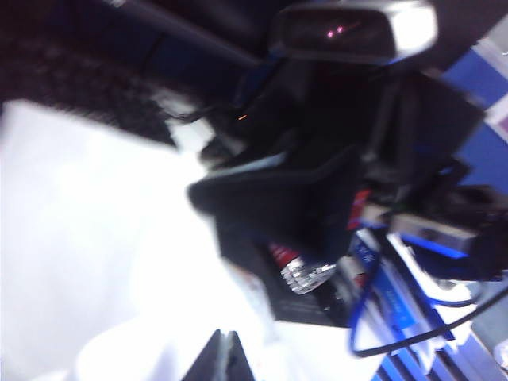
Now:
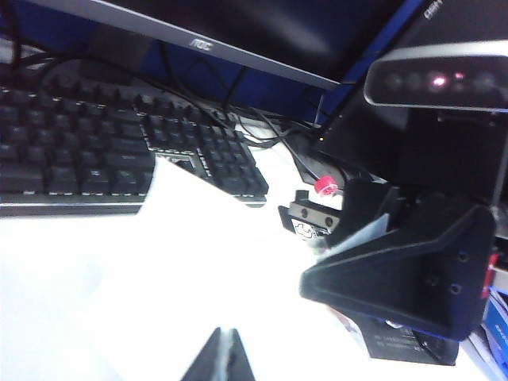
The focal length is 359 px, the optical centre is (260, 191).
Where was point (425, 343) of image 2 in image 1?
[326, 308]
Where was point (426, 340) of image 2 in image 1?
[327, 304]
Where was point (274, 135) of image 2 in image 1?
[194, 110]
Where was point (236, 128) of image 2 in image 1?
[152, 98]
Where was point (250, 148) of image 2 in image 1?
[168, 121]
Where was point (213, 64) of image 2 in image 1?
[131, 30]
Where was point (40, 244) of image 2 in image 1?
out of view
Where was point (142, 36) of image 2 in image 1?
out of view
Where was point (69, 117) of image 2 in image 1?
out of view
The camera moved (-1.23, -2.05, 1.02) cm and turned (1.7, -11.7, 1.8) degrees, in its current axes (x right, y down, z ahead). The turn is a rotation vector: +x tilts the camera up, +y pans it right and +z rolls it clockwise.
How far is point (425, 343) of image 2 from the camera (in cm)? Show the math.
Same point in image 1: (326, 308)
Lens distortion: small
Corrected for the turn = (326, 308) rotated by (-1.7, 11.7, -1.8) degrees = (411, 324)
Shift in y = 324 - 343 = -19 px
Pixels from centre = 324 - 191 = 133 px
Depth = (focal length × move down - pixels from centre × move ahead) / shift = (359 × (-2.05) - 133 × 1.02) / (-19) = (-735.95 - 135.66) / (-19) = -871.61 / (-19) = 45.9 cm
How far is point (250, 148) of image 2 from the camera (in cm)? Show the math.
Same point in image 1: (168, 121)
Lens distortion: small
Corrected for the turn = (168, 121) rotated by (-1.7, 11.7, -1.8) degrees = (242, 136)
Shift in y = 136 - 148 = -12 px
Pixels from centre = 136 - 191 = -55 px
Depth = (focal length × move down - pixels from centre × move ahead) / shift = (359 × (-2.05) - (-55) × 1.02) / (-12) = (-735.95 - (-56.1)) / (-12) = -679.85 / (-12) = 56.7 cm
